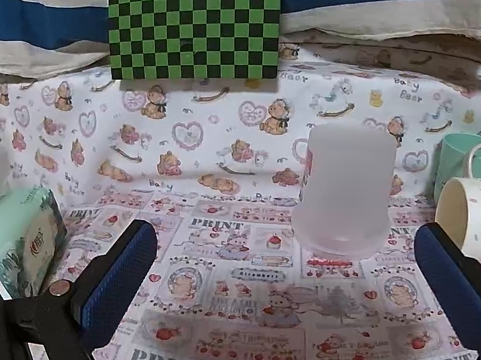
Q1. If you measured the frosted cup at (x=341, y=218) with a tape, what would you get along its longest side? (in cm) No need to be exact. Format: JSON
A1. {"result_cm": 12}

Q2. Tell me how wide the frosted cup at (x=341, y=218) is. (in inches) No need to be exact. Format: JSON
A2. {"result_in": 3}

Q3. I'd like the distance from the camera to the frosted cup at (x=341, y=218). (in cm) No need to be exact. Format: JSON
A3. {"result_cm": 25}

